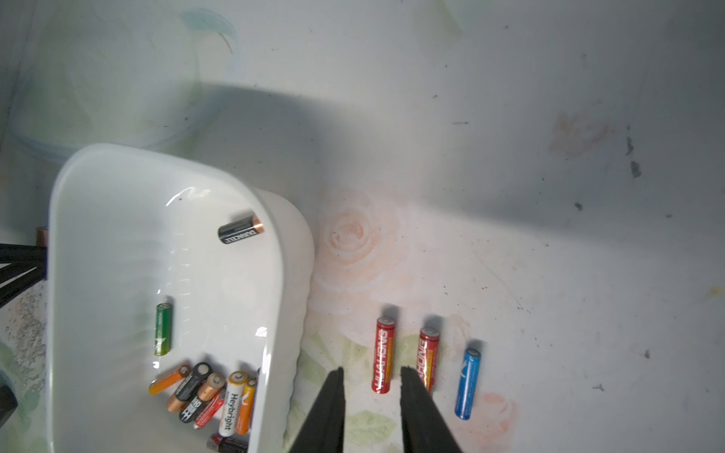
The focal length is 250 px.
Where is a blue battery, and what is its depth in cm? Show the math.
Location: (472, 359)
Endpoints: (461, 419), (474, 348)
Size in the image = √((474 - 461)² + (419 - 348)²) = 72 px
True size ≈ 4.6 cm
Depth = focal length × true size / size in the image = 250 × 4.6 / 72 = 16.0 cm
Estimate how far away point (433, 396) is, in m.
0.184
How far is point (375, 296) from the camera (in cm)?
18.6
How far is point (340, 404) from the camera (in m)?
0.077
